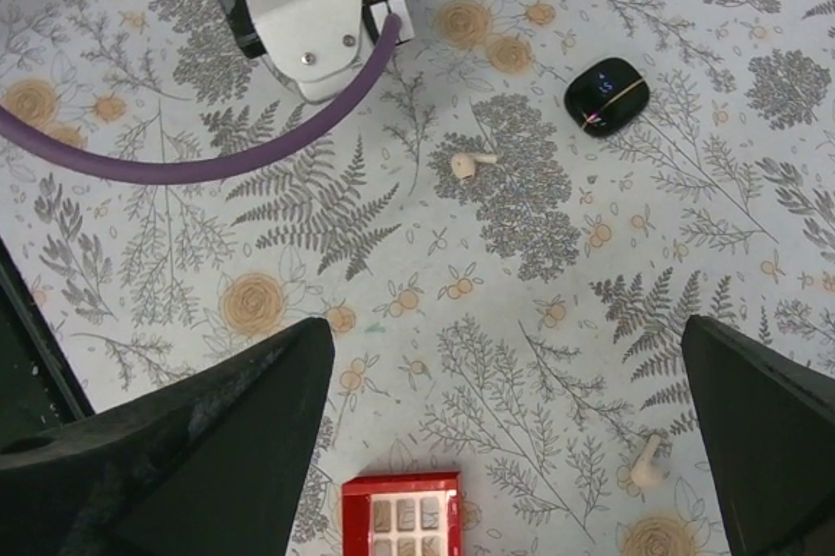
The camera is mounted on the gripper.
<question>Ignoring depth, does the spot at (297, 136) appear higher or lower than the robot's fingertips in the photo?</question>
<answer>In the photo, the spot at (297, 136) appears higher than the robot's fingertips.</answer>
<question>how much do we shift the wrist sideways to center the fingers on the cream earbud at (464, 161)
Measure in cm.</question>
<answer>Around 2.9 centimetres to the left.</answer>
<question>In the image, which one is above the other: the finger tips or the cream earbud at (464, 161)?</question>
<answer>The cream earbud at (464, 161) appears above the finger tips in the image.</answer>
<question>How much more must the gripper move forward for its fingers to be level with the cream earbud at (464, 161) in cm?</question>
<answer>About 22.4 centimetres along the axis.</answer>
